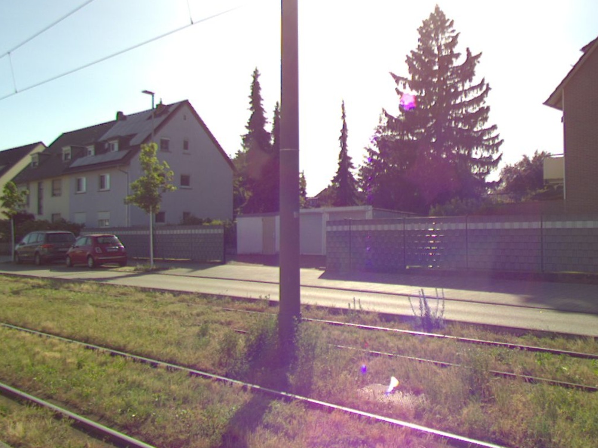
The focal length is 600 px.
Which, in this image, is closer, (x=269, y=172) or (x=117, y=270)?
(x=117, y=270)

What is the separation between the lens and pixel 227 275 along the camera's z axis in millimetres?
23165

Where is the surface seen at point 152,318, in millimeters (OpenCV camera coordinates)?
(-2701, 1710, 11517)

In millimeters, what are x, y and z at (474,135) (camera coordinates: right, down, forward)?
(13472, -6628, 44377)

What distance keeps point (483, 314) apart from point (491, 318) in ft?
3.12

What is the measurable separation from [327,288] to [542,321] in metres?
8.19

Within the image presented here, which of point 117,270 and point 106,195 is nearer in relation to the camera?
point 117,270

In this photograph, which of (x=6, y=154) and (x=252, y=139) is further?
(x=6, y=154)

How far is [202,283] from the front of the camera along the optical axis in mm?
20957

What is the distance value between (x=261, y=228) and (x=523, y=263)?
17565 millimetres

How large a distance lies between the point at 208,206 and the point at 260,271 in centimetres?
2527

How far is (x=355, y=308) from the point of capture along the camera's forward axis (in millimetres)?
12686

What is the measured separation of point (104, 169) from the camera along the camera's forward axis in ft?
155

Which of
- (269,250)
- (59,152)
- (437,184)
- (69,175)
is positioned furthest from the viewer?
(59,152)

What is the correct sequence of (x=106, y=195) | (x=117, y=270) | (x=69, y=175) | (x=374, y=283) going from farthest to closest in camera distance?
(x=69, y=175), (x=106, y=195), (x=117, y=270), (x=374, y=283)

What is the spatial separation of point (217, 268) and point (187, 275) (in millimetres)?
3932

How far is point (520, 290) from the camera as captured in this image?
51.2 ft

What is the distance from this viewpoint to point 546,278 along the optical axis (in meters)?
16.4

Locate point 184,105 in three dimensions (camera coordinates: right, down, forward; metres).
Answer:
(-8.98, -9.23, 48.74)

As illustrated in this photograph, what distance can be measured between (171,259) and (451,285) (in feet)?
56.3

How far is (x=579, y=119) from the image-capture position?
72.5 feet

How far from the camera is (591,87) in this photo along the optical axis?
21.8 m

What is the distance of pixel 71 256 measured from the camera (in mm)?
28957
